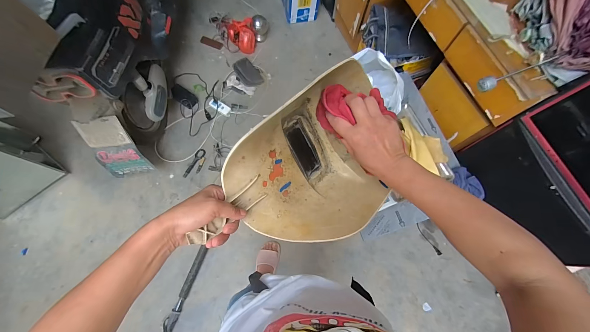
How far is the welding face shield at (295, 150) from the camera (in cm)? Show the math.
Opposite edges: (225, 198), (371, 84)
Real span ≈ 30.7 cm
Apparent span = √((371 − 225)² + (198 − 84)²) = 185 px
Focal length ≈ 250 px
Distance from the camera = focal length × real span / apparent span = 250 × 30.7 / 185 = 41.5 cm
